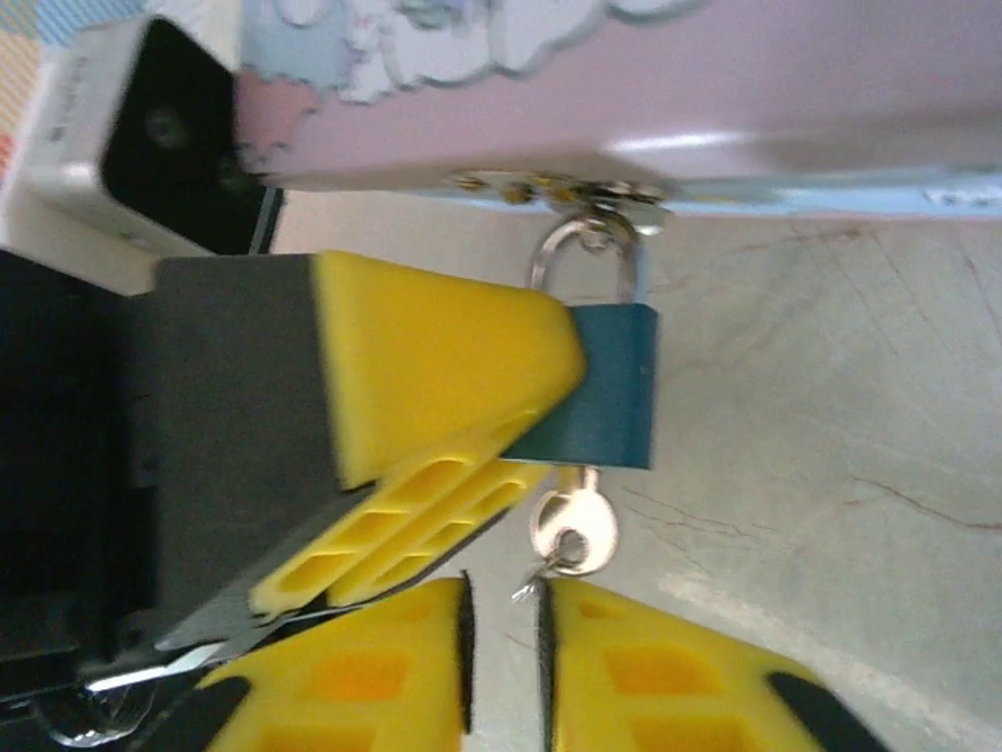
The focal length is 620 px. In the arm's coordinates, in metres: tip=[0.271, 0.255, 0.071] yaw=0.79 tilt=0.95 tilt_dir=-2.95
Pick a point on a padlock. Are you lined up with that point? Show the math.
Padlock: pixel (600, 426)
Going straight down, the gripper lands at: (718, 540)
Gap right in the image ~ 0.013 m (as if seen from straight overhead; perspective puts the point's pixel left of the landing spot)
Gap up in the image ~ 0.028 m
Image right, in the arm's axes = (cos(yaw), sin(yaw)) = (cos(0.79), sin(0.79)) = (0.704, 0.710)
Image up, in the arm's axes = (-sin(yaw), cos(yaw)) = (-0.710, 0.704)
Move = gap right * image right + gap up * image up = 0.013 * (0.704, 0.710) + 0.028 * (-0.710, 0.704) = (-0.011, 0.029) m
Goal = tip + move = (0.271, 0.255) + (-0.011, 0.029) = (0.260, 0.284) m
Distance to move = sqrt((-0.011)**2 + 0.029**2) = 0.031 m
Lined up (within 0.02 m)? 0.031 >= 0.02, so no
